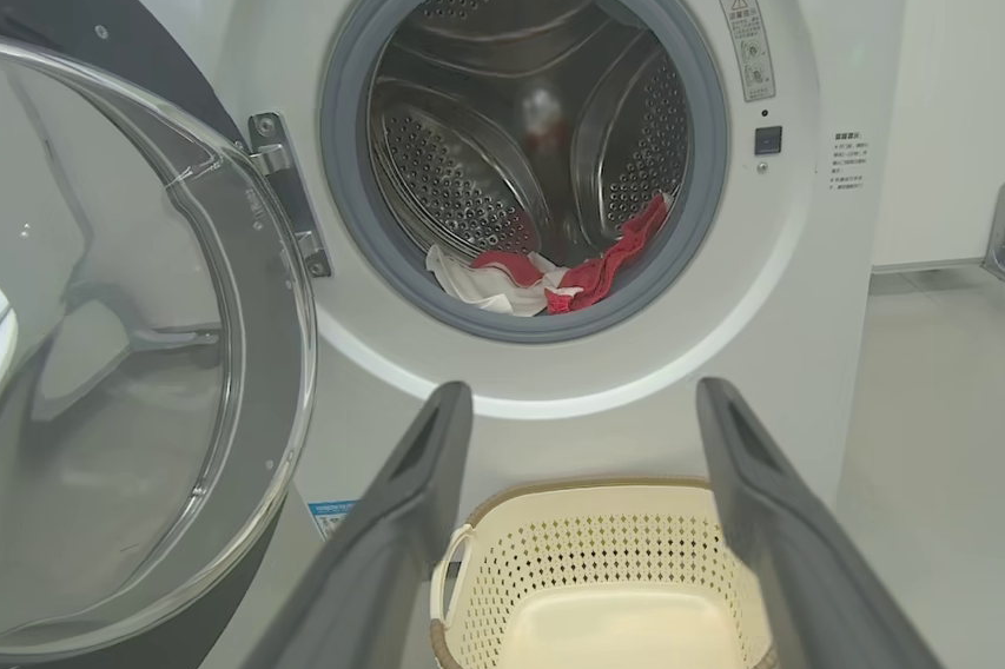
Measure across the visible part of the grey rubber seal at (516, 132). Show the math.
Real span: about 32.0 cm
Endpoints: (337, 203), (712, 56)
Span in pixels = sqrt((712 - 337)^2 + (203 - 56)^2) = 403 px
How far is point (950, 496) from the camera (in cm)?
72.5
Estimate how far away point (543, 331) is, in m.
0.541
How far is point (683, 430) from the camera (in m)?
0.577
